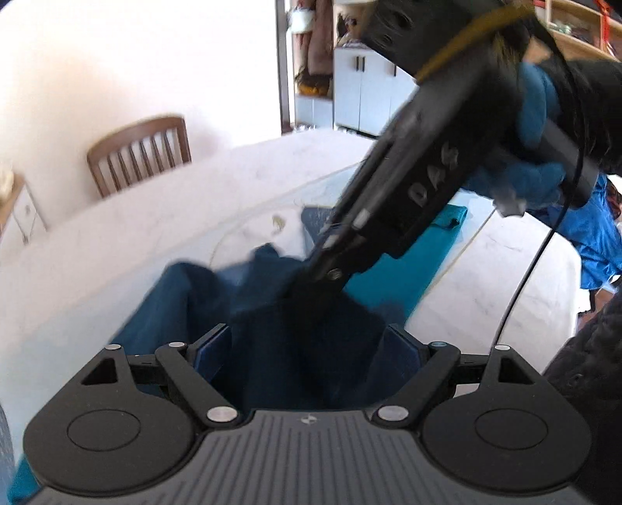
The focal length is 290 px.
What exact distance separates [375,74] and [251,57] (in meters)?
1.361

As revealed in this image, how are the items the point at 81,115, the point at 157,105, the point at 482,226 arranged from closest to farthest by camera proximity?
the point at 482,226
the point at 81,115
the point at 157,105

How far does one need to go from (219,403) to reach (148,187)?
57.9cm

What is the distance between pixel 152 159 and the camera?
103.8 cm

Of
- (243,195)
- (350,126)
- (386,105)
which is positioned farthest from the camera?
(350,126)

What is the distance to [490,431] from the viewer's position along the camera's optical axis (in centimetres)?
5.0

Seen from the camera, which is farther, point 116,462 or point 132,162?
point 132,162

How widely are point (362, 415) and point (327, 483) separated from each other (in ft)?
0.076

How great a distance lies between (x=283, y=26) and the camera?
2.299 metres

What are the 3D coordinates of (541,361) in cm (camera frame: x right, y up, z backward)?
(24.9, -10.7, -22.6)

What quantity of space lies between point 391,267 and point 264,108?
1.256 meters

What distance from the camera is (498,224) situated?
0.409m

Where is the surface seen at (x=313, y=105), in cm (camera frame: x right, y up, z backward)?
(5.8, 161.7, -275.7)

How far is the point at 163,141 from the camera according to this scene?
103.0cm

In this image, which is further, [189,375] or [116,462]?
[189,375]

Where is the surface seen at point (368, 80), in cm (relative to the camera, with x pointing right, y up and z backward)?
(50.4, 151.5, -209.8)

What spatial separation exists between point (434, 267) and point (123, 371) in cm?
32.8

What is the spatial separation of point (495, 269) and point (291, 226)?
28.7cm

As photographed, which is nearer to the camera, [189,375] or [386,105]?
[189,375]

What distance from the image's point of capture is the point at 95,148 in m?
0.809

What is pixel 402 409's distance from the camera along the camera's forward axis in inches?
2.48

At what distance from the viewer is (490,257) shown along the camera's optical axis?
13.81 inches

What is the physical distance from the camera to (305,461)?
4.8 centimetres
